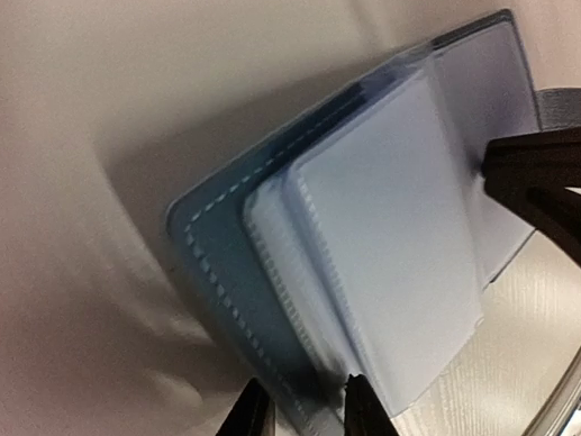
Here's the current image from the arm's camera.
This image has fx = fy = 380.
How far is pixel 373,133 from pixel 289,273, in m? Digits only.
0.038

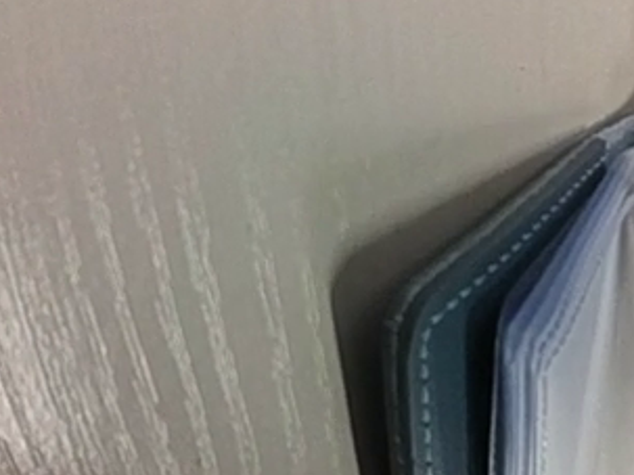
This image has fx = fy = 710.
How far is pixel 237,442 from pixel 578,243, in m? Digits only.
0.053

